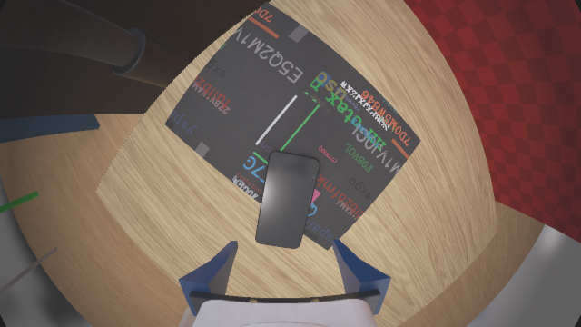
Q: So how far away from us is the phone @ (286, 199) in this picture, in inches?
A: 11.8
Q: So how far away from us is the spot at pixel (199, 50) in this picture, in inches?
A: 24.3
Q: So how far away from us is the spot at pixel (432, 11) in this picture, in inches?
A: 11.3
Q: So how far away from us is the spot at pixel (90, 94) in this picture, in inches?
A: 12.9
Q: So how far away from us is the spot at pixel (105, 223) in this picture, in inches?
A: 43.4
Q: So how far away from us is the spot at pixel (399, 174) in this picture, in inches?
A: 12.3
